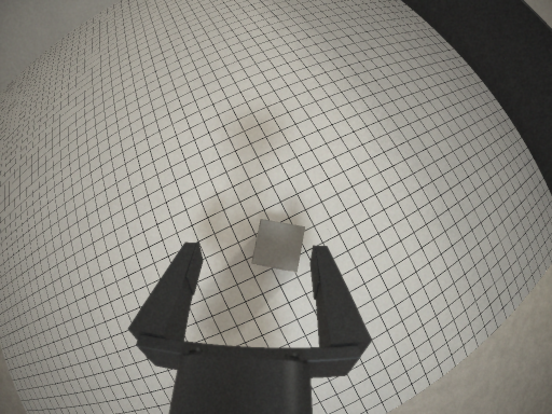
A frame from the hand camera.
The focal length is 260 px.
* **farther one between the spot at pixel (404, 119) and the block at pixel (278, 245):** The spot at pixel (404, 119).
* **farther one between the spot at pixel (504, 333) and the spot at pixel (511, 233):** The spot at pixel (504, 333).
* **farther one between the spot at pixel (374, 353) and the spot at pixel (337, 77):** The spot at pixel (337, 77).
